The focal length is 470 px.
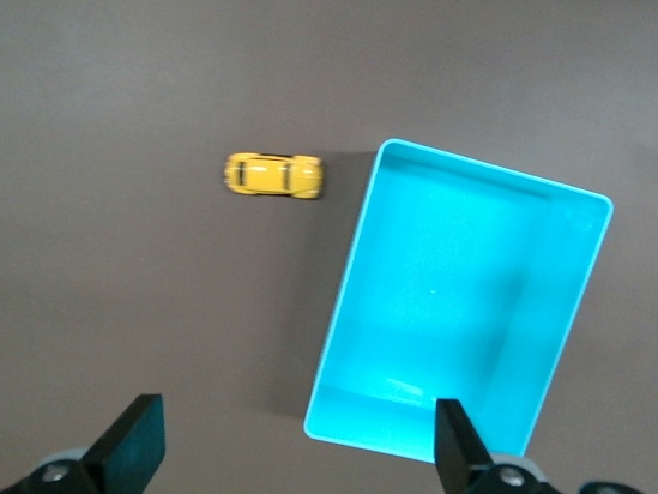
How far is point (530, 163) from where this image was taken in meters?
0.543

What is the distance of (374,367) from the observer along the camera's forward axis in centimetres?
58.9

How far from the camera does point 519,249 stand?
0.562 m

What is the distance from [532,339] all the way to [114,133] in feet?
1.738

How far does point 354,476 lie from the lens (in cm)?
61.4

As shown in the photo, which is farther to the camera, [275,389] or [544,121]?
[275,389]

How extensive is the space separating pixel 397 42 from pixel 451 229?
0.224 m

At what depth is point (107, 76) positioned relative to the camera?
0.512 metres

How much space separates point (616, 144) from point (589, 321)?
0.725 feet

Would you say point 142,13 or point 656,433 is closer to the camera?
point 142,13

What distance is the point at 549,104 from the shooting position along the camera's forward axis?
53.1 cm

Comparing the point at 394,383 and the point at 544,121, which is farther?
the point at 394,383

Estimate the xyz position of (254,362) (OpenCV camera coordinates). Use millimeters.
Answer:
(-92, 144, 581)

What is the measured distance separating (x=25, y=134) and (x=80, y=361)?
276mm

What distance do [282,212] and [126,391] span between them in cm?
30.0

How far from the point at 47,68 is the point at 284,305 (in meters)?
0.377

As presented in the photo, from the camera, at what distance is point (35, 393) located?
581mm

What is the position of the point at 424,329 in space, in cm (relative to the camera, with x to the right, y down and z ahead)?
(12.0, 10.2, 57.9)

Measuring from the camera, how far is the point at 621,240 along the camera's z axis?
1.848 ft

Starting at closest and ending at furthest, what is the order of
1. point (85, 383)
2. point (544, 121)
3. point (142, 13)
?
point (142, 13) < point (544, 121) < point (85, 383)

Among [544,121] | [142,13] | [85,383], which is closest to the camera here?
[142,13]

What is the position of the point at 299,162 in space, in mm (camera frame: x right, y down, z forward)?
(-33, -93, 509)

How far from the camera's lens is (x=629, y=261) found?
0.569 metres
